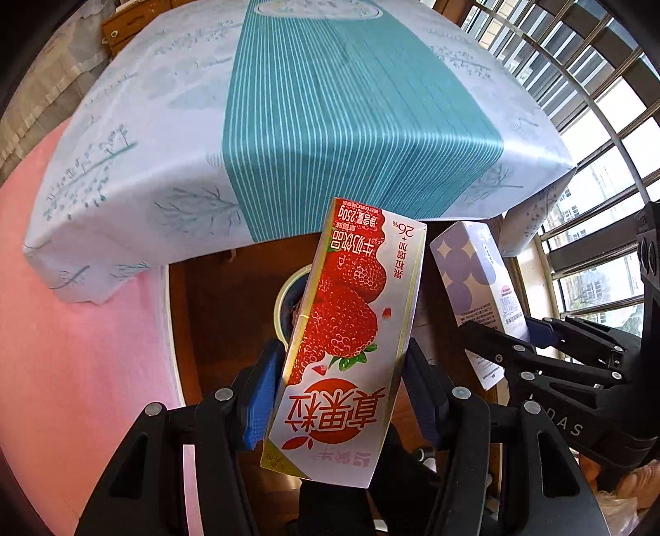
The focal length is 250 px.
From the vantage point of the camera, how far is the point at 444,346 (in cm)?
82.1

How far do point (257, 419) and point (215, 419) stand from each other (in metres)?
0.015

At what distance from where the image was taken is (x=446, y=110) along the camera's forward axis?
0.611 feet

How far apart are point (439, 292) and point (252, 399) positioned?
2.837ft

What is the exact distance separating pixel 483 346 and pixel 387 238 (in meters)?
0.087

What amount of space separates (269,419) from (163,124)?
9.18 inches

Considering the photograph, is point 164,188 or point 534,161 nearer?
point 164,188

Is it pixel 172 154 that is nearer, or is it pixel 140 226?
pixel 172 154

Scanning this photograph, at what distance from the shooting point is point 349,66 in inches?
7.11

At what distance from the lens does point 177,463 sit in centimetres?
5.4

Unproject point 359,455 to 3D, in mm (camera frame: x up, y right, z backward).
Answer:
(-77, 9, -95)

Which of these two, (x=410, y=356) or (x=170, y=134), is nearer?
(x=410, y=356)

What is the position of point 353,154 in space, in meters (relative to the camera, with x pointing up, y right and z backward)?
(0.103, 0.012, -0.186)

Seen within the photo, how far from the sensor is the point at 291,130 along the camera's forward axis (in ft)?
0.521

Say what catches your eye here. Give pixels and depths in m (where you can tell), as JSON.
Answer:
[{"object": "red-and-white strawberry milk carton", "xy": [351, 330], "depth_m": 0.111}, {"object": "bin", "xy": [289, 297], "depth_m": 0.550}, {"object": "purple box", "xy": [474, 280], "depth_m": 0.152}, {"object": "teal striped band", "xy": [330, 123]}]

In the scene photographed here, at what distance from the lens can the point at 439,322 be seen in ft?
2.734

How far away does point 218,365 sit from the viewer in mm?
702

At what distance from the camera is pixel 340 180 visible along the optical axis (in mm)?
216
